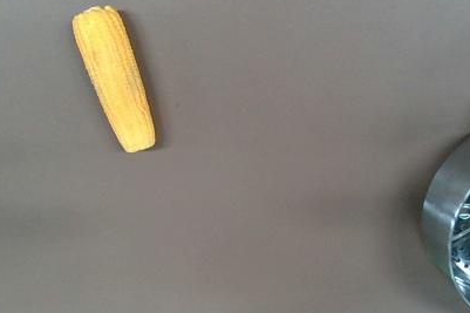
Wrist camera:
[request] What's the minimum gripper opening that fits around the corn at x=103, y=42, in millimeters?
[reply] The physical width of the corn at x=103, y=42 comes out to 49 millimeters.
